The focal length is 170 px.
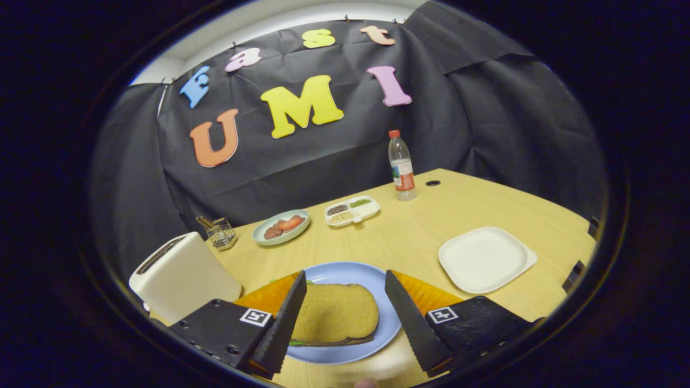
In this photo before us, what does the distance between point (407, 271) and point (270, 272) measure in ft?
0.94

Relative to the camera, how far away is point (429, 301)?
0.08 metres

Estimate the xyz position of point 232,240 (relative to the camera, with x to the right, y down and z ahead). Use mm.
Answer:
(-423, 176, 499)

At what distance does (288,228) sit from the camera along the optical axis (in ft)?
1.66

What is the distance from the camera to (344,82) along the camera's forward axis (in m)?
0.69

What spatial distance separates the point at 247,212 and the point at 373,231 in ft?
2.24

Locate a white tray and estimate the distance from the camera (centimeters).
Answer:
[484, 258], 19.7 centimeters

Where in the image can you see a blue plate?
(345,275)

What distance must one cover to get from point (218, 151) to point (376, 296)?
37.14 inches

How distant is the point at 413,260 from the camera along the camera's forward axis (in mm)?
279

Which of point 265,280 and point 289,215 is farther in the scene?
point 289,215

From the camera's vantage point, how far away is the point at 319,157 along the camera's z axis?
30.73 inches

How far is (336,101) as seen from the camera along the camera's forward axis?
72.1 centimetres

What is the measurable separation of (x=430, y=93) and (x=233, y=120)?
107.4 centimetres

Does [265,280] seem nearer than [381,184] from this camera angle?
Yes

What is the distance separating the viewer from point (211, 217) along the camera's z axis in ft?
2.36

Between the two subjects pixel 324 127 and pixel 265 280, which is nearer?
pixel 265 280

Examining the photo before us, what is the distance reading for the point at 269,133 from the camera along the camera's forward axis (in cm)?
70.9

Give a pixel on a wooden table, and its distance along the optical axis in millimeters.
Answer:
(409, 237), 349 millimeters

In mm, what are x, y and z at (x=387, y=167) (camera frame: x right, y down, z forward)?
(191, -173, 851)

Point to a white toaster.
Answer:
[180,278]
